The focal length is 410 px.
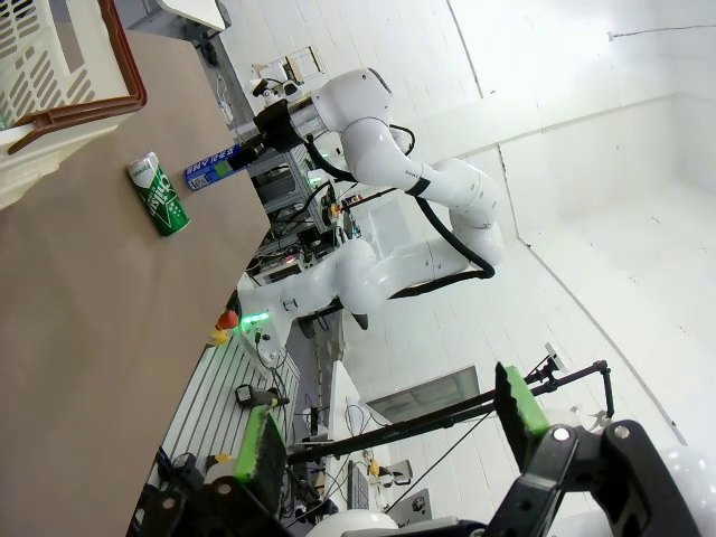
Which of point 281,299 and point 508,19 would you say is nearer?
point 281,299

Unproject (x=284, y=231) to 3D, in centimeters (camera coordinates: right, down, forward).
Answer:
(-52.5, -32.5, 285.0)

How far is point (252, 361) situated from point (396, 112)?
12.387ft

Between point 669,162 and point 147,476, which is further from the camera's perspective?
point 669,162

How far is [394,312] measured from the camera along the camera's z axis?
4.635m

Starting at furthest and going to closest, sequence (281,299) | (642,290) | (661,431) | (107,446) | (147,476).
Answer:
(642,290), (661,431), (281,299), (147,476), (107,446)

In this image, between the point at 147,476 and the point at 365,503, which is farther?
the point at 365,503

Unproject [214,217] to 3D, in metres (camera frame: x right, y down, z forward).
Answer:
(-0.303, -0.124, 0.810)

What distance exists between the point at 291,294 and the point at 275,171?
2.042 m

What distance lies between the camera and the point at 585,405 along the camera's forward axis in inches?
106.89

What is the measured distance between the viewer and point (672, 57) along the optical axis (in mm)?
3489

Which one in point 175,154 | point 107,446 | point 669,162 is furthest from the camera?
point 669,162

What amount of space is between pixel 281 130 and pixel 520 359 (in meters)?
3.221

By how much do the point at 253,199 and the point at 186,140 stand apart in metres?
0.327

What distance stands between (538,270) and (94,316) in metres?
4.405

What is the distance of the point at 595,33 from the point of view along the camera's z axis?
2824 millimetres

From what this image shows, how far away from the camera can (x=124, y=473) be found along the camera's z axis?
36.2 cm

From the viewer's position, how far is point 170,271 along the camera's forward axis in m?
0.598

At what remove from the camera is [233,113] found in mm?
3979

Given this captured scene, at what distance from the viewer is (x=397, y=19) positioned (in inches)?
143.05

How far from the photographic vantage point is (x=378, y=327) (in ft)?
14.957

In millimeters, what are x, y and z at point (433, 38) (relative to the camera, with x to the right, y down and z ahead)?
(795, -2512, 3721)

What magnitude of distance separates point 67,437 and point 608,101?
5.382m
